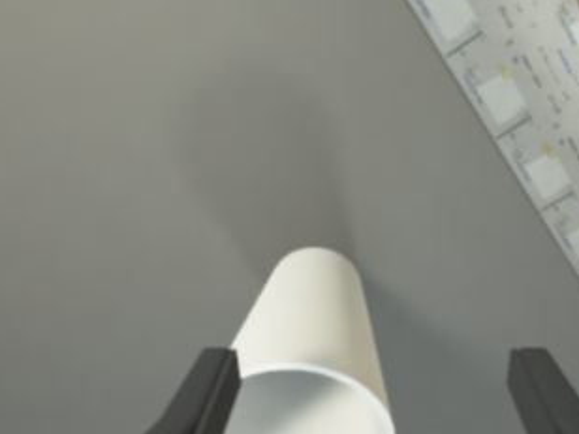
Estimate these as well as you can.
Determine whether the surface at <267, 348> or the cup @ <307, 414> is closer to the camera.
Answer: the surface at <267, 348>
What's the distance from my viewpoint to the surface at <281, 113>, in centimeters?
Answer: approximately 24.0cm
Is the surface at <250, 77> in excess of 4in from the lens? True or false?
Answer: true
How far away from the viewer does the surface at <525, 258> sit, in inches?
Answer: approximately 10.1in
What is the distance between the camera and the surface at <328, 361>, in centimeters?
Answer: approximately 17.7cm
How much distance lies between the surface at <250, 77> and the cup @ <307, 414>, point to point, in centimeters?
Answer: approximately 19.4cm
